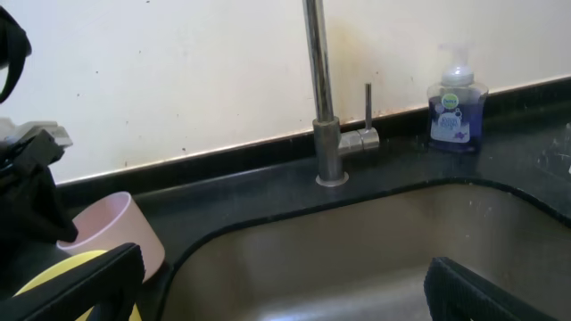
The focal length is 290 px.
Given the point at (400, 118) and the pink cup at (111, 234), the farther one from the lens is the point at (400, 118).
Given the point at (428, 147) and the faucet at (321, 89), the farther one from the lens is the point at (428, 147).
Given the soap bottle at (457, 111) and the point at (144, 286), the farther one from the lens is the soap bottle at (457, 111).
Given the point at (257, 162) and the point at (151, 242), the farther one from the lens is the point at (257, 162).
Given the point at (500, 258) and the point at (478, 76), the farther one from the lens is the point at (478, 76).
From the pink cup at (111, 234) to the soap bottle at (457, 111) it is 48 centimeters.
